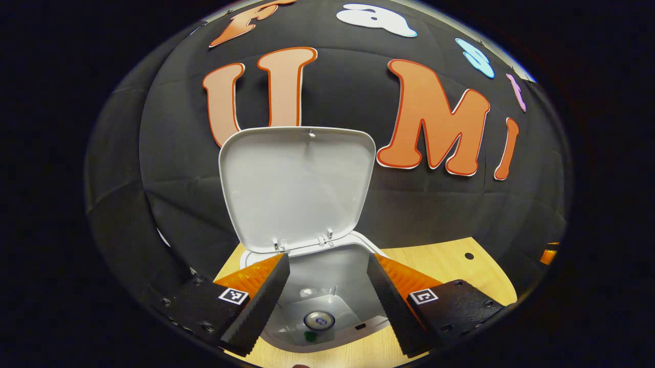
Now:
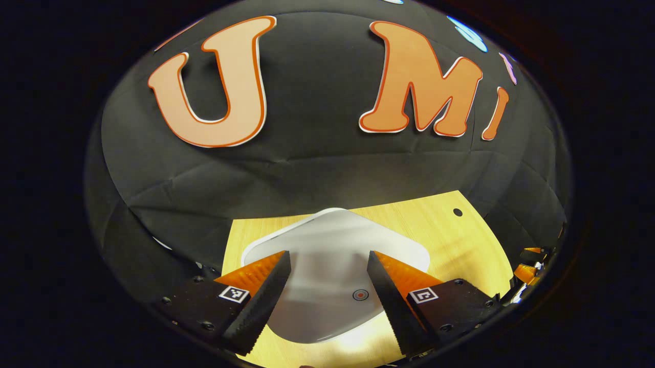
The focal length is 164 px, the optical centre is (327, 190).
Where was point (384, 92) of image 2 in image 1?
[398, 128]
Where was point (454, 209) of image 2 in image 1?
[466, 253]
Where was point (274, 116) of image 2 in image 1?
hidden
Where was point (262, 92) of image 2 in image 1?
[299, 119]
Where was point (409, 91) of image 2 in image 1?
[421, 128]
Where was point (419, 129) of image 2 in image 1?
[432, 166]
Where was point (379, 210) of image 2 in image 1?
[389, 253]
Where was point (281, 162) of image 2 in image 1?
hidden
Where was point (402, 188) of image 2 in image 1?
[415, 230]
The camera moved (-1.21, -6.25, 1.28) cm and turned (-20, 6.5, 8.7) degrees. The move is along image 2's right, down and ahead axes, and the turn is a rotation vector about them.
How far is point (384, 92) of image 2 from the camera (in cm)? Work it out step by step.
Same point in image 1: (398, 128)
Lens distortion: too large to triangulate
Depth by eye ≈ 24.4 cm
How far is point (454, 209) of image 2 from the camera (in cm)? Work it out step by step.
Same point in image 1: (466, 253)
Lens distortion: too large to triangulate
Depth by eye ≈ 63.0 cm
